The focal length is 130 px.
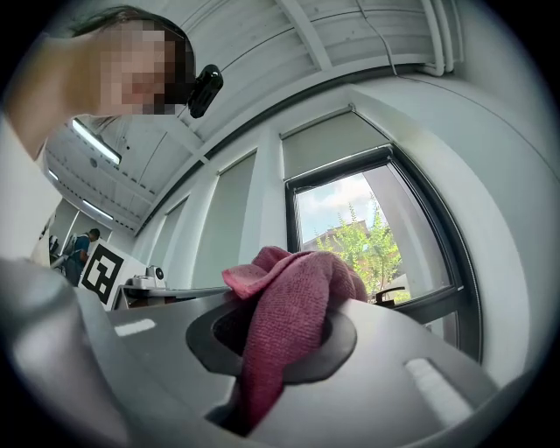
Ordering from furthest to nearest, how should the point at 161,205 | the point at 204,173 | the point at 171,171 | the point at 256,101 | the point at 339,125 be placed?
the point at 161,205
the point at 171,171
the point at 204,173
the point at 256,101
the point at 339,125

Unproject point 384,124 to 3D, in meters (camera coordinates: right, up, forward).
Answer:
(0.664, 0.616, 0.593)

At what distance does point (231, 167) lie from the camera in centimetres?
150.0

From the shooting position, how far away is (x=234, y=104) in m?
1.131

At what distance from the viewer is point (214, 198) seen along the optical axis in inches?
53.41

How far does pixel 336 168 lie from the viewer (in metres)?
0.751

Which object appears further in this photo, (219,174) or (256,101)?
(219,174)

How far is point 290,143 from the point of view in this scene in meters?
1.100

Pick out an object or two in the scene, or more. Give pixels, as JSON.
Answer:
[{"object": "cloth", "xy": [289, 324]}]

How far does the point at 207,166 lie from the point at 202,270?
125.8 cm

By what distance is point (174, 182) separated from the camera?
177.8 centimetres

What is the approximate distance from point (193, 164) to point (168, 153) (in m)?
0.540

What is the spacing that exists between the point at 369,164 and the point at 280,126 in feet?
2.986

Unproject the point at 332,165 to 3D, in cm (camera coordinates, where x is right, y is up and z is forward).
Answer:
(32.4, 34.8, 75.6)

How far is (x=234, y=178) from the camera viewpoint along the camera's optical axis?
52.27 inches

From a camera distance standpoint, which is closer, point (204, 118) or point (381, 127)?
point (381, 127)

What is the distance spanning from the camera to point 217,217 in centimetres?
115.9

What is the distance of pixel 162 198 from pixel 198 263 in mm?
2089
